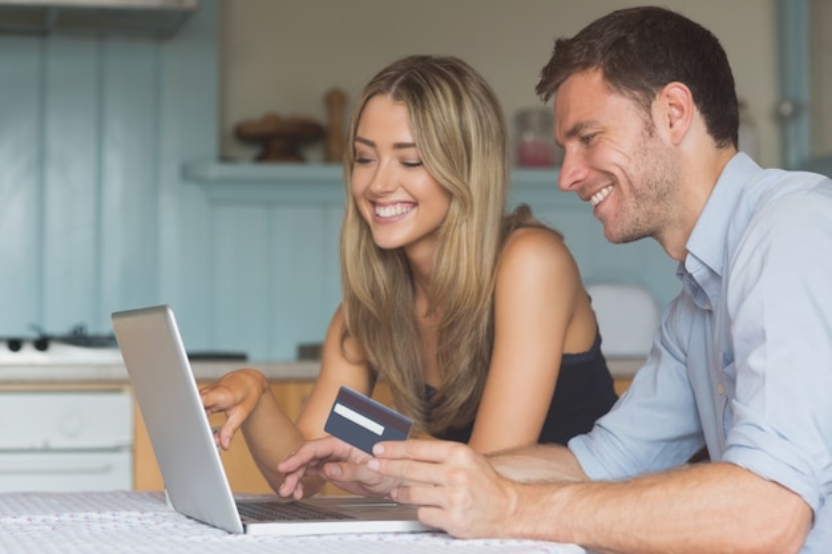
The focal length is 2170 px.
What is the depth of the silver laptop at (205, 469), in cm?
233.3
